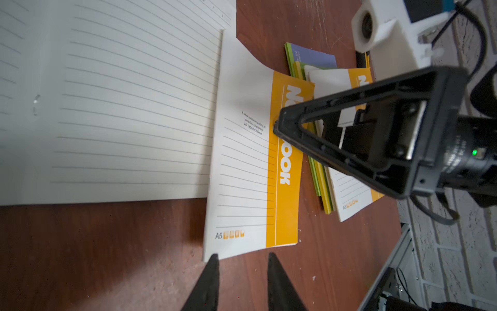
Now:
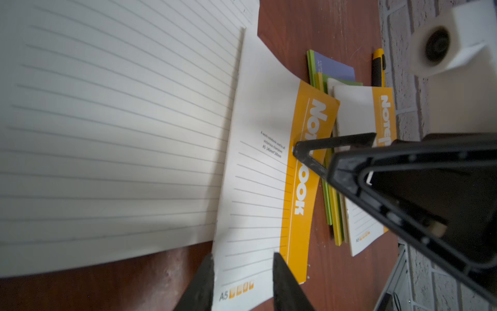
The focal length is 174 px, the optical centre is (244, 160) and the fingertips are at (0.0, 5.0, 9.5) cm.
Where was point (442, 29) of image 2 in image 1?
[367, 12]
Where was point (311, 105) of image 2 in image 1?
[286, 91]
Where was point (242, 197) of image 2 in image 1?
[230, 162]
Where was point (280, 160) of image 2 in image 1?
[262, 137]
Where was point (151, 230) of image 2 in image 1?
[158, 185]
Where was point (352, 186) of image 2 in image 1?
[296, 131]
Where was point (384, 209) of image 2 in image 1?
[319, 144]
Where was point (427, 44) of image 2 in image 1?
[362, 25]
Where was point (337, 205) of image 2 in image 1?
[323, 177]
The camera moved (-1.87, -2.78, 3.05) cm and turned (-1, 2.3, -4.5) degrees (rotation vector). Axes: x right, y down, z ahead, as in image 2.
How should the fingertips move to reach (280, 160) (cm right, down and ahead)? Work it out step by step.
Same point in image 1: (262, 137)
Lens distortion: small, but non-square pixels can throw off triangulation
Estimated depth: about 17.1 cm
Right of the camera = (x - centre x) * depth / focal length = (280 - 244) * 17.1 / 174 = 3.5 cm
Down from the camera = (y - centre y) * depth / focal length = (160 - 160) * 17.1 / 174 = 0.0 cm
From the fingertips = (right, down, depth) - fingertips = (3.5, 0.0, 17.1) - (0.0, 5.0, 9.5) = (3.5, -5.0, 7.6) cm
Between the fingers? no
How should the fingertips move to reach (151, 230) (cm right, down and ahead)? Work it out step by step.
Same point in image 1: (158, 185)
Lens distortion: small
With the camera's turn undone = (158, 185) rotated by (1, -2.3, 4.5) degrees = (148, 175)
Shift in y = 175 - 230 = -55 px
Pixels from centre = 175 - 160 = 15 px
Depth = (focal length * move down - pixels from centre * move ahead) / shift = (174 * (-2.78) - 15 * 3.05) / (-55) = (-483.72 - 45.75) / (-55) = -529.47 / (-55) = 9.6 cm
Right of the camera: about -5.2 cm
Down from the camera: about 3.6 cm
From the fingertips = (right, down, depth) - fingertips = (-5.2, 3.6, 9.6) - (0.0, 5.0, 9.5) = (-5.2, -1.4, 0.1) cm
Between the fingers? no
